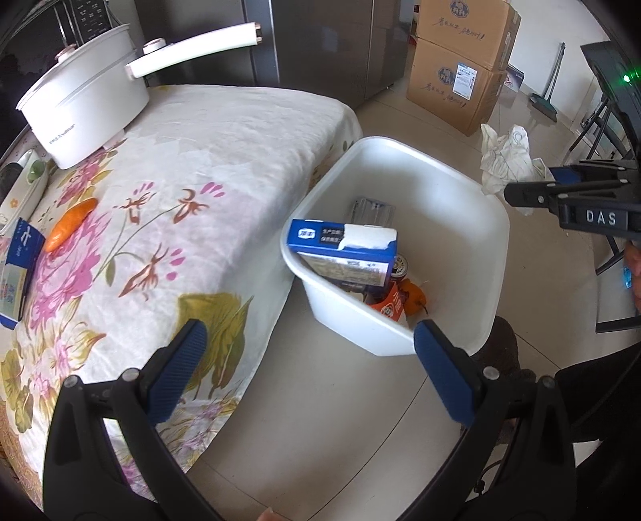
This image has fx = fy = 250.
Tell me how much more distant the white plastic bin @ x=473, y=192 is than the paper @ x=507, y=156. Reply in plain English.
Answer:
Estimated 12.7 centimetres.
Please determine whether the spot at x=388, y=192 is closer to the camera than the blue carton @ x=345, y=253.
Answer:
no
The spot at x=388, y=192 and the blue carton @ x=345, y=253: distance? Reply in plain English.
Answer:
About 20.4 centimetres.
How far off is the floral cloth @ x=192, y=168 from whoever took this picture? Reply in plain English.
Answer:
That's 20.8 centimetres.
